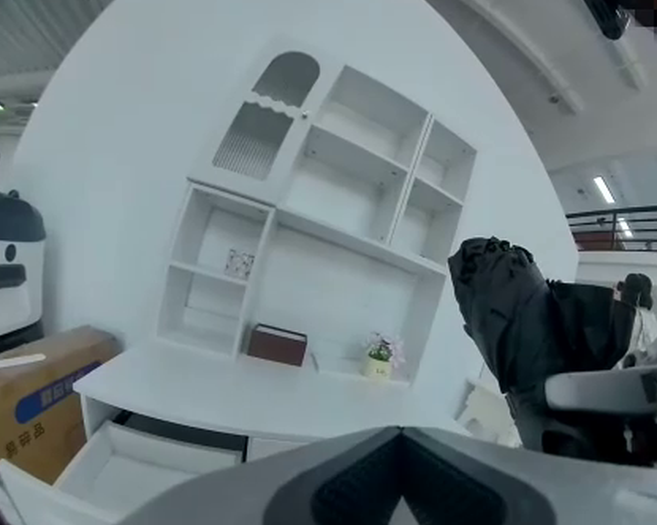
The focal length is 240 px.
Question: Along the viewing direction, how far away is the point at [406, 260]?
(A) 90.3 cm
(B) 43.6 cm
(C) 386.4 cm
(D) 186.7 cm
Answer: A

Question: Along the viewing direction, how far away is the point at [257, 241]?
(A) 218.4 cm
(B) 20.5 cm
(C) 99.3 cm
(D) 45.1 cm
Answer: C

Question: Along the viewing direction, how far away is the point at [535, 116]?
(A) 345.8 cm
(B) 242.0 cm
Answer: A

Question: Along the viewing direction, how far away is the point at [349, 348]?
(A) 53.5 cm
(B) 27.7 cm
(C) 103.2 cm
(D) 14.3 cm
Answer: C

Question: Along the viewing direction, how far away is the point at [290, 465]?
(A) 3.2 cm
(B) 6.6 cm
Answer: B

